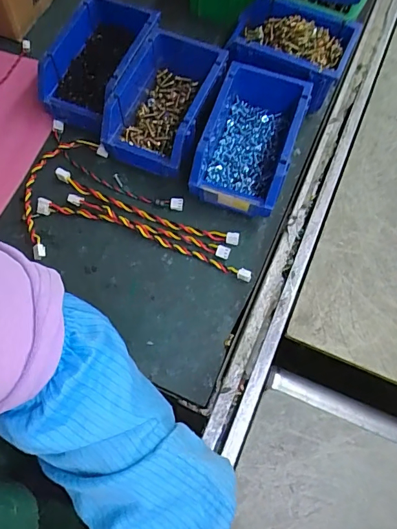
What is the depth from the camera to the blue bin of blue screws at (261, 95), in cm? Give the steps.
Opposite edges: (270, 71), (226, 207)
Real span across the line of sight: about 17.5 cm
Span in pixels = sqrt((270 - 226)^2 + (207 - 71)^2) = 143 px
Focal length: about 420 px
Depth = focal length * real span / span in pixels = 420 * 17.5 / 143 = 51.4 cm
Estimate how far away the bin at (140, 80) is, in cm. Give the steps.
Opposite edges: (185, 37), (131, 166)
Real span across the line of sight: about 17.5 cm
Span in pixels = sqrt((185 - 131)^2 + (166 - 37)^2) = 140 px
Depth = focal length * real span / span in pixels = 420 * 17.5 / 140 = 52.5 cm
